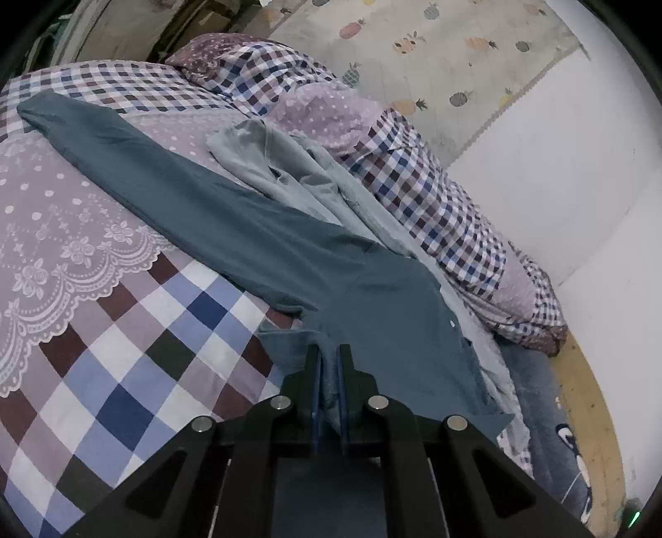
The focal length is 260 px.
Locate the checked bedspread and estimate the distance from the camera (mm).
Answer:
[124, 372], 95 mm

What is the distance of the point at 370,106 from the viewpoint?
0.55 meters

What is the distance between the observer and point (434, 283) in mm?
445

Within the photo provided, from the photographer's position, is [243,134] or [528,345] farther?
[528,345]

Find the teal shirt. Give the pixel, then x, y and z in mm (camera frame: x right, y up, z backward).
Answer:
[231, 219], at (-94, 66, -237)

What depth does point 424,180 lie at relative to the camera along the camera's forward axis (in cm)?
60.9

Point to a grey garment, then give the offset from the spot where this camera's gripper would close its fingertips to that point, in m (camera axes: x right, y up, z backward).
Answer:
[289, 174], offset (-0.055, 0.207, -0.231)

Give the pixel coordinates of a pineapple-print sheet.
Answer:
(434, 49)

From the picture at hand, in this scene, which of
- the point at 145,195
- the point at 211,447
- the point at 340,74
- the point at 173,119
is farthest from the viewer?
the point at 340,74

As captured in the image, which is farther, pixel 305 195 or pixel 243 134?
pixel 305 195

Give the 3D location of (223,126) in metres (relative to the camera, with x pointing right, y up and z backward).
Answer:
(-0.184, 0.286, -0.366)

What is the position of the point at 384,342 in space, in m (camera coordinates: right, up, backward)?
(0.067, -0.063, -0.279)

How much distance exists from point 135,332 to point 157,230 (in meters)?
0.10

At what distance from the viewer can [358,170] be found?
0.59 m

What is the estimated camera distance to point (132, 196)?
6.34 inches

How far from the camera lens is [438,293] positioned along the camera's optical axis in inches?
17.39

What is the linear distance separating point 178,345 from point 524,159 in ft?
4.65

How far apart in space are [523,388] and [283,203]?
3.471 feet

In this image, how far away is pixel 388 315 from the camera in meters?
0.32

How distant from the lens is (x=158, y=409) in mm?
97

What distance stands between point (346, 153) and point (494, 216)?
0.91 metres
